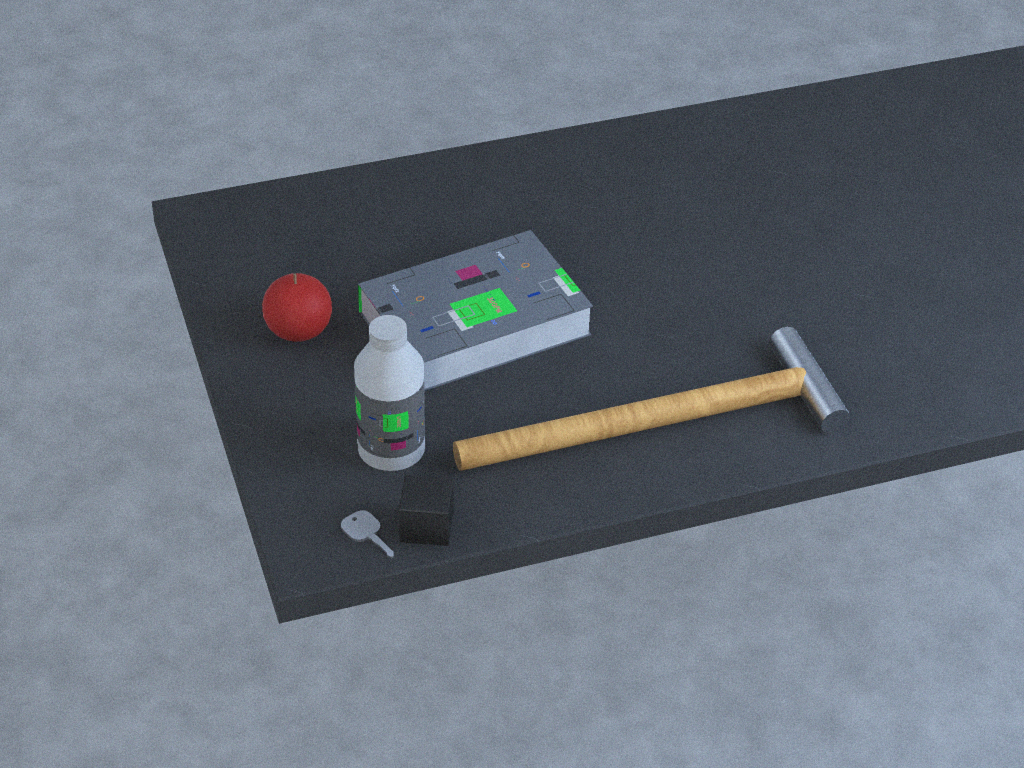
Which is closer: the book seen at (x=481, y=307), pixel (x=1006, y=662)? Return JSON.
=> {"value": "book seen at (x=481, y=307)"}
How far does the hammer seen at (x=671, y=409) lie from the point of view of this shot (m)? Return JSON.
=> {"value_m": 1.68}
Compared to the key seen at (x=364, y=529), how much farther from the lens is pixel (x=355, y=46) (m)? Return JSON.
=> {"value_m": 1.97}
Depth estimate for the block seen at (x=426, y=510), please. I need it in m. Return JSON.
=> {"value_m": 1.57}
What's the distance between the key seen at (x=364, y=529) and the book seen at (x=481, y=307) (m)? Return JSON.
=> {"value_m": 0.26}
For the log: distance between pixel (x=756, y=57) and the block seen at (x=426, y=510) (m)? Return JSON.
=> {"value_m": 2.18}
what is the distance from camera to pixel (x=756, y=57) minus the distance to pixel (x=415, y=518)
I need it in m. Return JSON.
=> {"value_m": 2.00}
